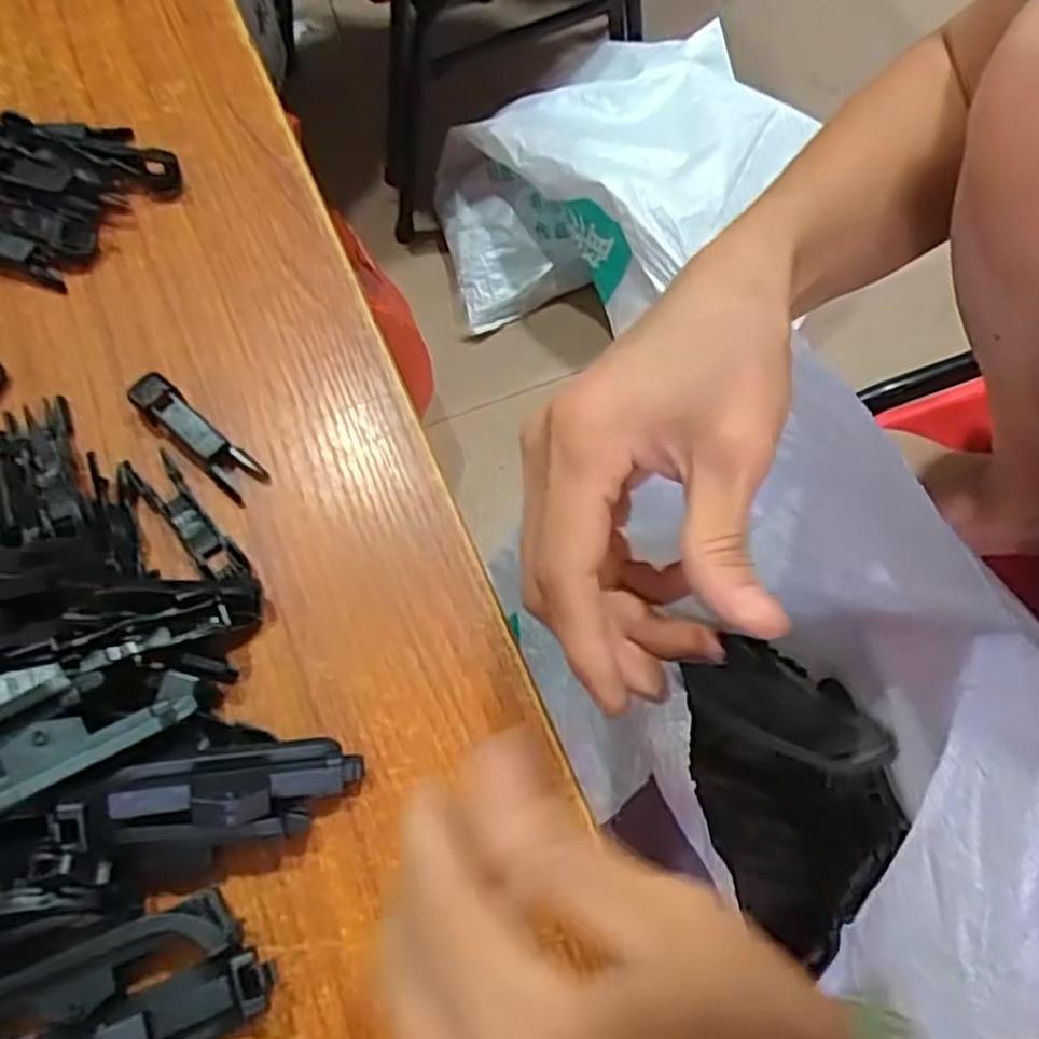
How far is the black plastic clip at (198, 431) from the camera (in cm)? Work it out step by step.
Opposite edges: (144, 374), (265, 483)
Physical size ≈ 5.5 cm
Apparent size = √((265 - 144)² + (483 - 374)²) = 163 px
Focal length ≈ 810 px
Depth = focal length × physical size / apparent size = 810 × 5.5 / 163 = 27.3 cm
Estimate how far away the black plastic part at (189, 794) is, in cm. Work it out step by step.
Opposite edges: (53, 824), (363, 774)
Physical size ≈ 8.5 cm
Apparent size = √((363 - 53)² + (824 - 774)²) = 314 px
Depth = focal length × physical size / apparent size = 810 × 8.5 / 314 = 21.9 cm
